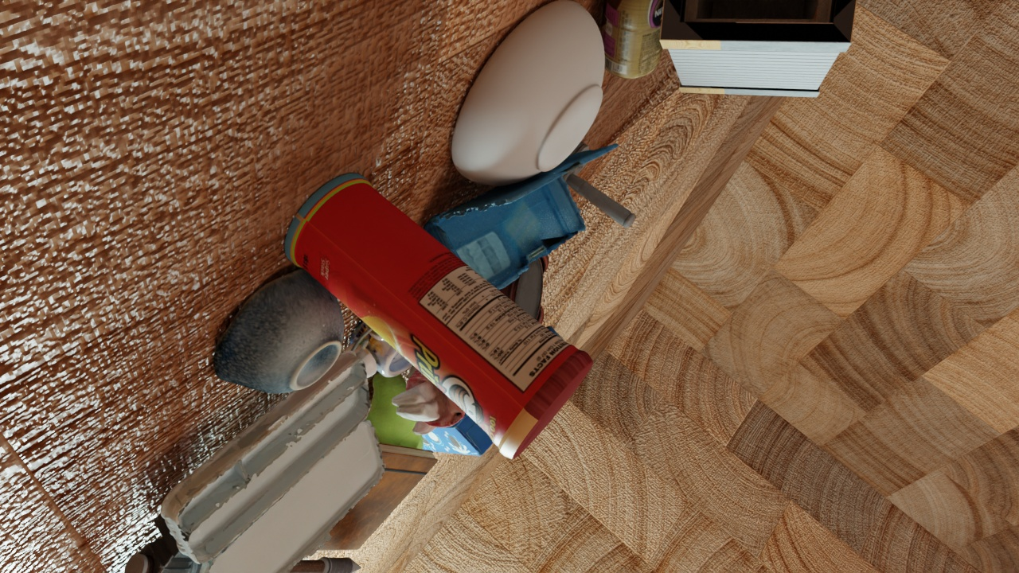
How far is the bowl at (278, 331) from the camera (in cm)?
55.3
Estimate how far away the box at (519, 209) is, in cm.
72.6
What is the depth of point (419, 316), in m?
0.462
